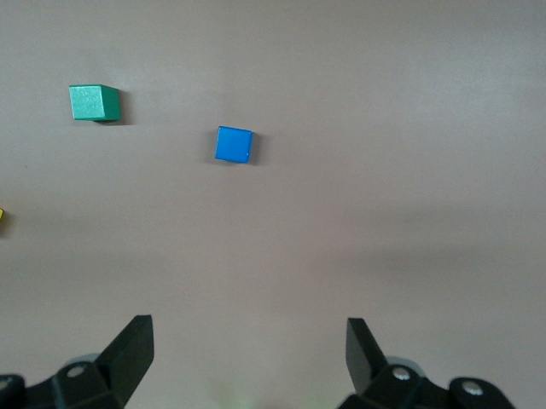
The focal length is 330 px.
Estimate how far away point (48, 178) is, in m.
0.559
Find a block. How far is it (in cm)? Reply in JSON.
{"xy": [94, 101], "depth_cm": 48.8}
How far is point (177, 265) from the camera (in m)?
0.588
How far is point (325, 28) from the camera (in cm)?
50.9
